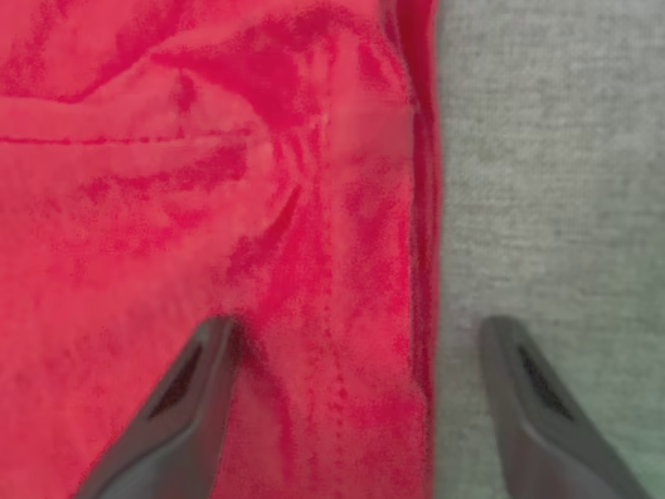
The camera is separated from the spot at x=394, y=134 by 98 millimetres.
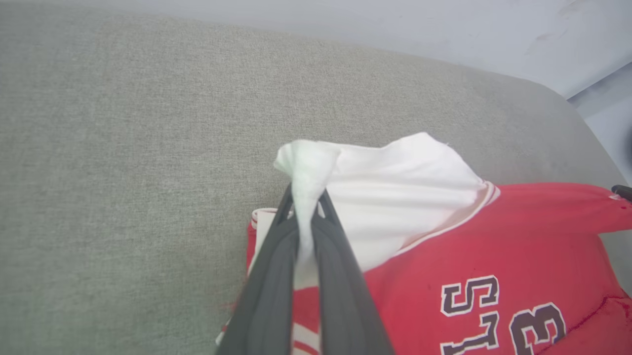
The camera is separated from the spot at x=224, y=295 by 152 millimetres.
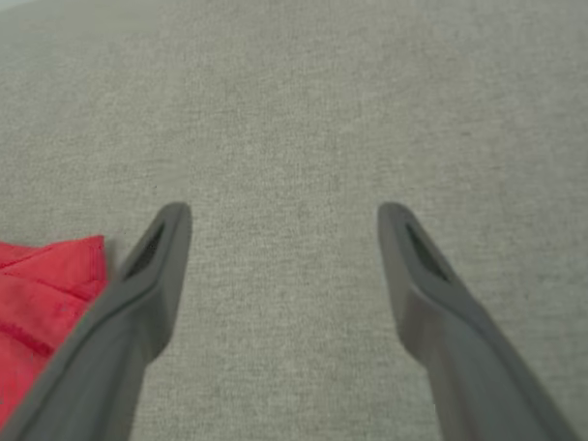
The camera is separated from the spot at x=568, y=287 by 172 millimetres.
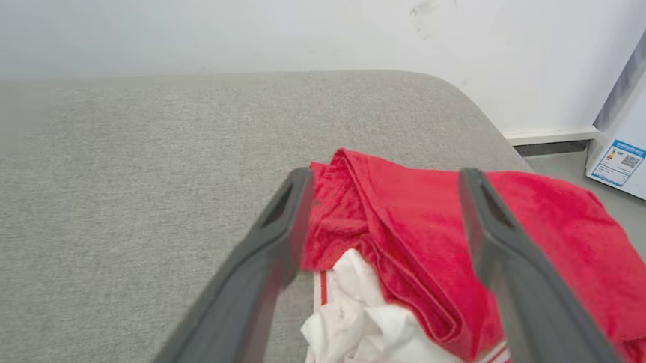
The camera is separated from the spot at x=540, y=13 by 592 millimetres.
